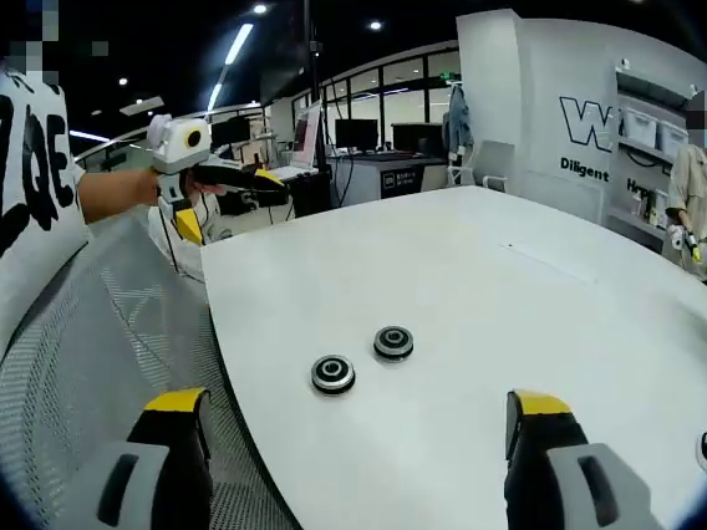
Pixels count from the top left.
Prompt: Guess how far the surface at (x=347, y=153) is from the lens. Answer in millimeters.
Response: About 2623 millimeters.

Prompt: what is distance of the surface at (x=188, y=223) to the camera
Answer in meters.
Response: 0.278 meters or so.

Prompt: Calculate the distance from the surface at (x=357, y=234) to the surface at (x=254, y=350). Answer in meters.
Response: Roughly 0.383 meters in a straight line.

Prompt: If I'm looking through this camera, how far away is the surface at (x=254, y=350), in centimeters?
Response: That's 28.7 centimeters.

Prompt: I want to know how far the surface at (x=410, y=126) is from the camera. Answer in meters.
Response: 3.084 meters or so.

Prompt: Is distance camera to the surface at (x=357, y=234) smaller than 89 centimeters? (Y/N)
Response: Y

